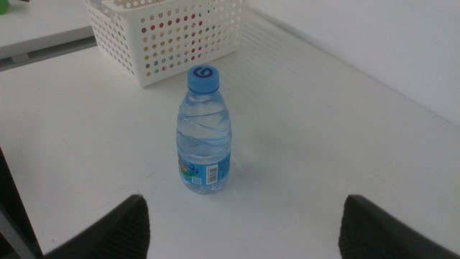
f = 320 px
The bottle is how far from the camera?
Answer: 334 mm.
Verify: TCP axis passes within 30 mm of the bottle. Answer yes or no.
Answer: No.
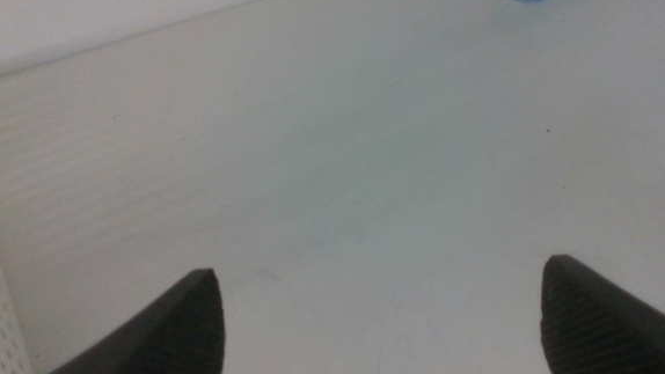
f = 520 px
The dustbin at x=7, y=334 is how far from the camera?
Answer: 363 mm.
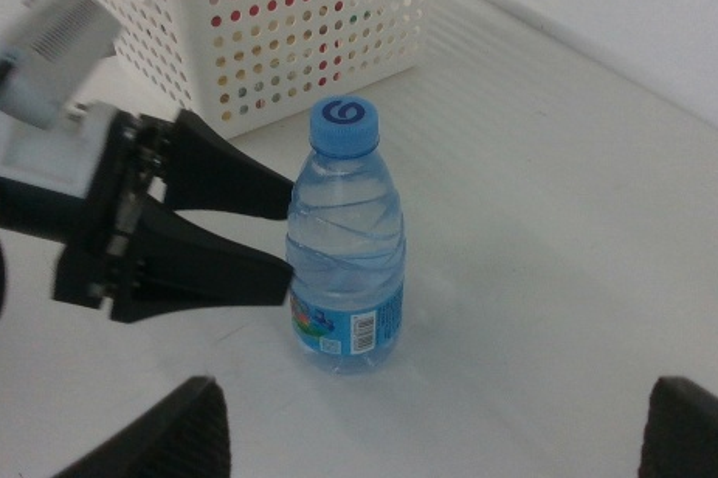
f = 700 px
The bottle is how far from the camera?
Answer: 331 mm.
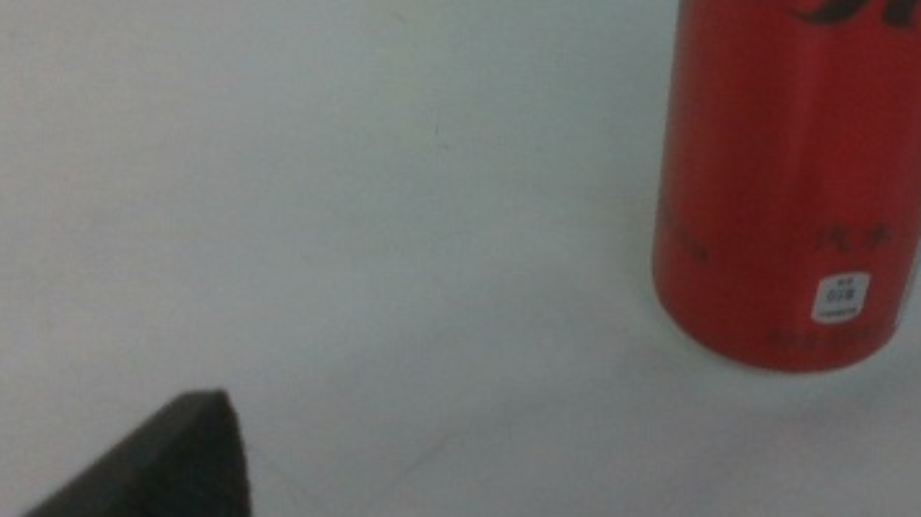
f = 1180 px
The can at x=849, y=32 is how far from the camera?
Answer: 192 mm.
